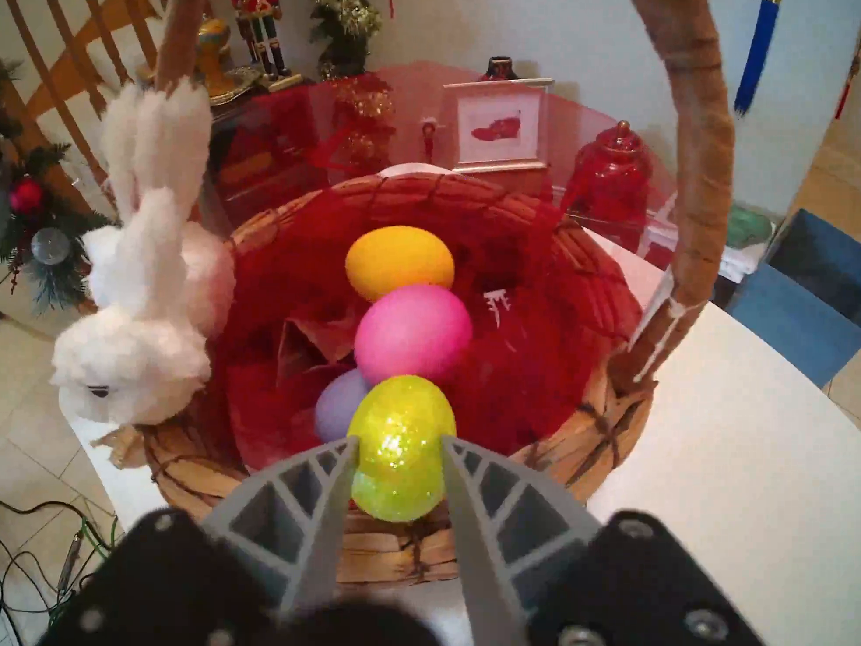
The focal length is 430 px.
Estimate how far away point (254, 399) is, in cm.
20.1
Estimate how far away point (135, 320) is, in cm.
15.0
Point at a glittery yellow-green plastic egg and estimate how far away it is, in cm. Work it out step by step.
Location: (400, 421)
Edge pixels: (385, 521), (412, 375)
Size in pixels = √((412 - 385)² + (521 - 375)²) = 148 px
Actual size ≈ 4.5 cm
Depth = focal length · actual size / size in pixels = 430 · 4.5 / 148 = 13.1 cm
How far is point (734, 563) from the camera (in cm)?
20.7
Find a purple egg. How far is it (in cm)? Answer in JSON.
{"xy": [342, 397], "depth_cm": 17.8}
